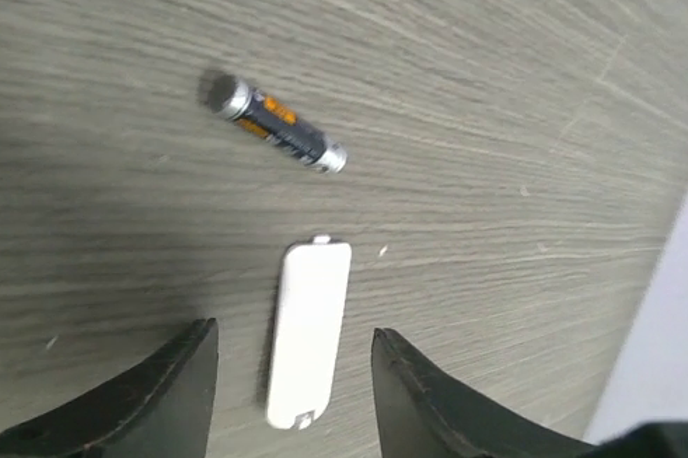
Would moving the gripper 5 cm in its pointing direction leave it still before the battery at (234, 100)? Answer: no
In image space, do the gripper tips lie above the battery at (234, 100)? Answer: no
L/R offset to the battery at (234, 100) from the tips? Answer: 0.5 in left
